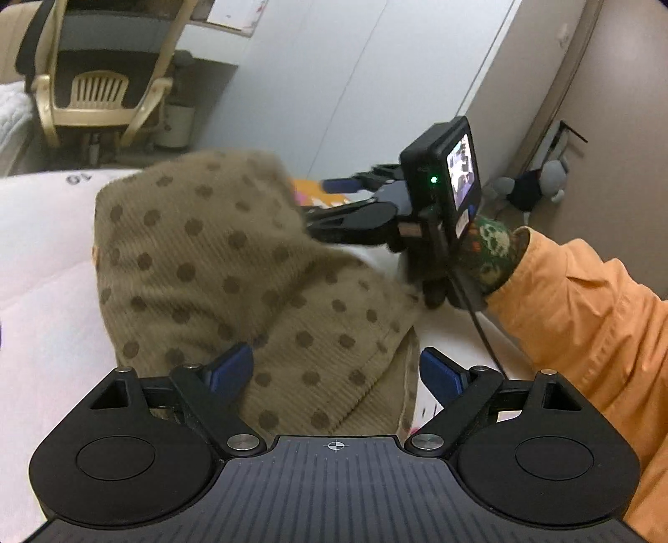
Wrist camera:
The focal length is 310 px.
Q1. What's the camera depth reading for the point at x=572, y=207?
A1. about 923 millimeters

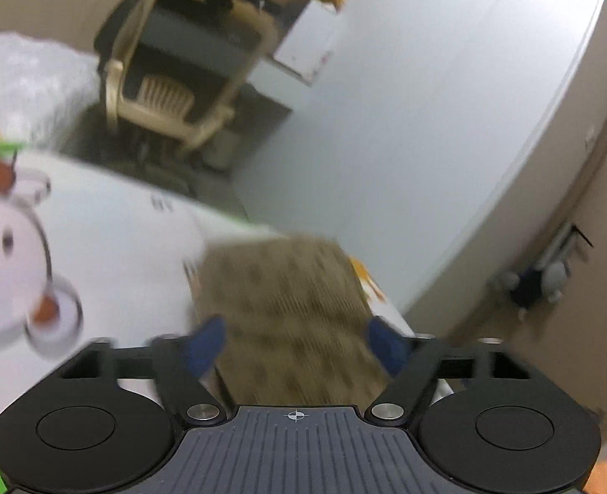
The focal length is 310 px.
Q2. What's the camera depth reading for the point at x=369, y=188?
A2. about 1067 millimeters

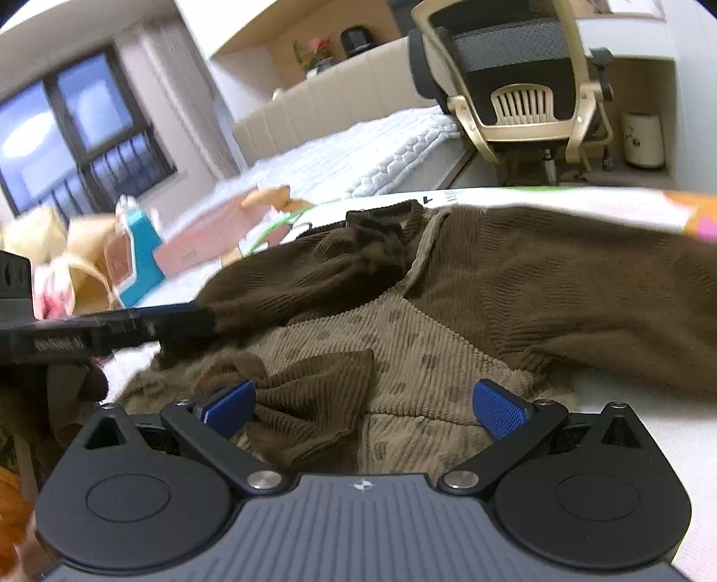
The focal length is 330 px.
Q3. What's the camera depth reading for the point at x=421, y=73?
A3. about 848 millimeters

